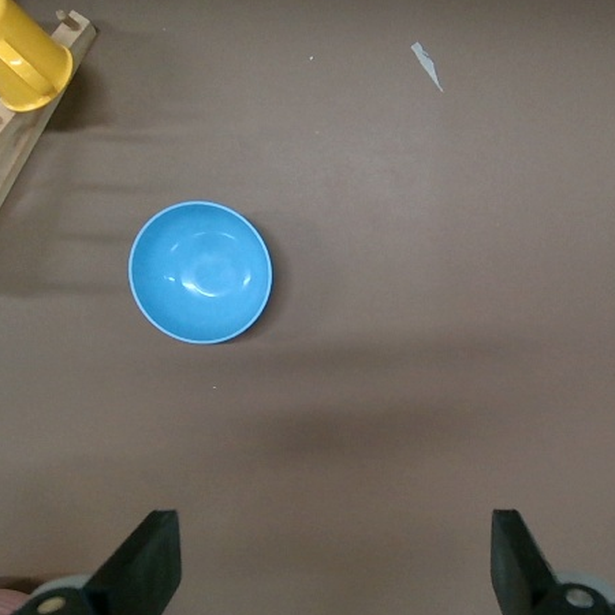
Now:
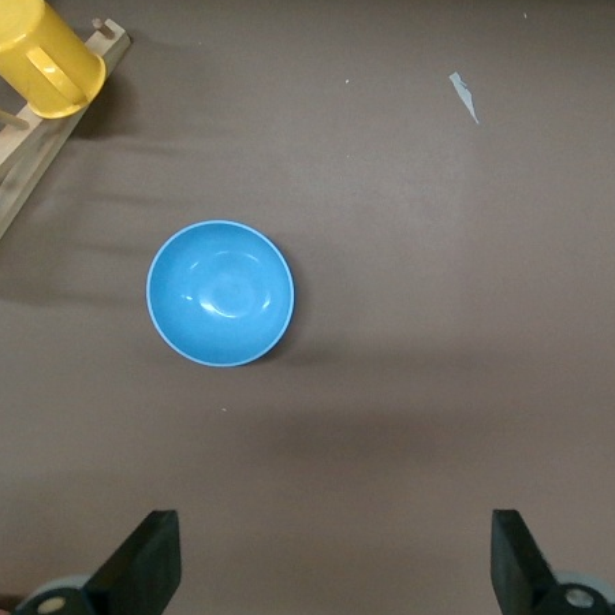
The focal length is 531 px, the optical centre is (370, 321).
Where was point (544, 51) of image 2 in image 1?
[503, 15]
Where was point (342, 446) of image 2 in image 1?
[330, 415]
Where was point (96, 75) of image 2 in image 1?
[63, 66]
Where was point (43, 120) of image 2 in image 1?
[15, 114]
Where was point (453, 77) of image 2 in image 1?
[414, 47]
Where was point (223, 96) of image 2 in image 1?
[191, 80]
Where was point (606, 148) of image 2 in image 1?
[569, 108]
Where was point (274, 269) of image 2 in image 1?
[251, 247]
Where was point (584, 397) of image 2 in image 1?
[563, 354]
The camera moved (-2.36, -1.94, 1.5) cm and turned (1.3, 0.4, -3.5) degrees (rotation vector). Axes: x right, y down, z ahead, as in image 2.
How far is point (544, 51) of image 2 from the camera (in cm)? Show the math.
In image 1: (503, 15)
Lens distortion: small
Without the rotation = (503, 15) rotated by (-1.3, -0.4, 3.5) degrees = (515, 40)
Disparity in x = 515 - 544 = -29 px
Pixels from centre = 515 - 370 = 145 px
Depth = (focal length × move right - pixels from centre × move ahead) / disparity = (531 × (-2.36) - 145 × 1.5) / (-29) = (-1253.16 - 217.5) / (-29) = -1470.66 / (-29) = 50.7 cm
